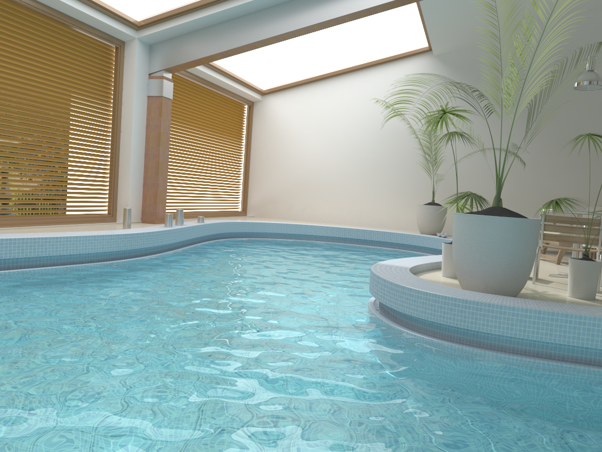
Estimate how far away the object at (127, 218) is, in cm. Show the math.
Endpoints: (127, 207), (126, 228)
Actual span ~ 30.8 cm
Span in the image = sqrt((127 - 126)**2 + (228 - 207)**2) = 21 px
Focal length ~ 520 px
Distance from the camera = focal length * actual span / span in the image = 520 * 30.8 / 21 = 762.7 cm
